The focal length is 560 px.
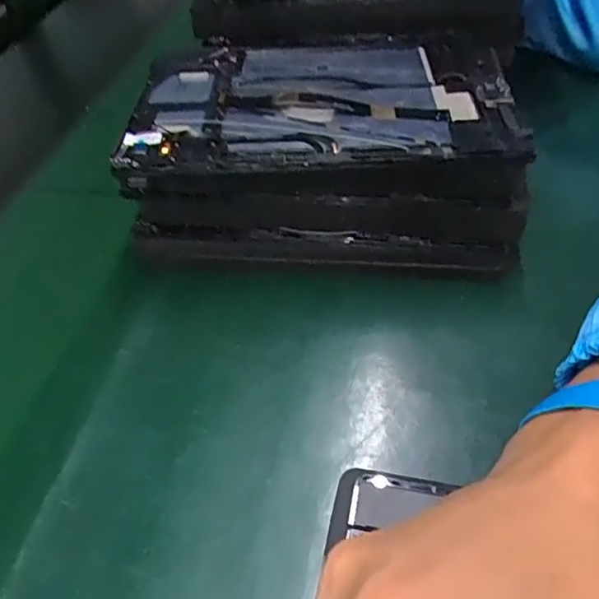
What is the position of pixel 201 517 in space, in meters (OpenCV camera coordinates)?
(-0.048, 0.107, 0.273)

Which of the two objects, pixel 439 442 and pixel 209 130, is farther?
pixel 209 130

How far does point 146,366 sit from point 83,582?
11.7 cm

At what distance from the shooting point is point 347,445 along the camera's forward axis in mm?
290

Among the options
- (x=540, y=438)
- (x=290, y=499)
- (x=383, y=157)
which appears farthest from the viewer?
(x=383, y=157)

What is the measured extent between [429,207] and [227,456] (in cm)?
18.3

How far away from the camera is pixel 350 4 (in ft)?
1.301

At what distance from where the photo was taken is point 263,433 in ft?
0.980

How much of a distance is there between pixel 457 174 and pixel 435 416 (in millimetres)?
135

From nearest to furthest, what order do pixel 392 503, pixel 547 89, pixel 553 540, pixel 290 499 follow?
pixel 553 540
pixel 392 503
pixel 290 499
pixel 547 89

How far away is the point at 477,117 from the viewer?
330 mm

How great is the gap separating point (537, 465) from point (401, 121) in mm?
216

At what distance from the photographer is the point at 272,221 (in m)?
0.354

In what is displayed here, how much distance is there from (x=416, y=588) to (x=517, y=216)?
236 mm

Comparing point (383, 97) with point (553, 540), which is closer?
point (553, 540)

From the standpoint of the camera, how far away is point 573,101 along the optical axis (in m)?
0.514

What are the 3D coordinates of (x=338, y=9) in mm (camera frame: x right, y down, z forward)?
(28, -208, 400)

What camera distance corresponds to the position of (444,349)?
0.334 meters

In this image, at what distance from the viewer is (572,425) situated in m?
0.211

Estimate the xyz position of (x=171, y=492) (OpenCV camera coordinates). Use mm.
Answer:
(-65, 97, 282)

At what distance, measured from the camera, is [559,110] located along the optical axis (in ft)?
1.724

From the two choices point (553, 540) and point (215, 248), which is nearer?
point (553, 540)

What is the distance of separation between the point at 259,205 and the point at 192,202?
4.2 cm
